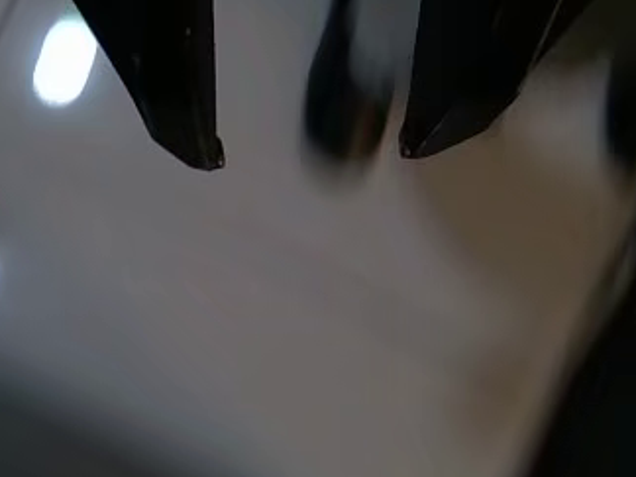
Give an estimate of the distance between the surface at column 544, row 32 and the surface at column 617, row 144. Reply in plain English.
Around 624 mm, point to point.
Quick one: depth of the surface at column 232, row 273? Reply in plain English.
Maybe 663 mm.
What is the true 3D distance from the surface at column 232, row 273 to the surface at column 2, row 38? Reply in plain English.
Around 275 mm, point to point.
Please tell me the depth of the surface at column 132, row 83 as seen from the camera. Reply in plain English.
The camera is 85 mm from the surface at column 132, row 83.
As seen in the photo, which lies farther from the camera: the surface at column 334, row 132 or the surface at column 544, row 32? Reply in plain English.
My answer is the surface at column 334, row 132.
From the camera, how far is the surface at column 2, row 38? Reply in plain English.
I'd say 627 mm.
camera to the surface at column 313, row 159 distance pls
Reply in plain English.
657 mm, roughly.
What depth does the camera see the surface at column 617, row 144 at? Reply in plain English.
Close to 666 mm.
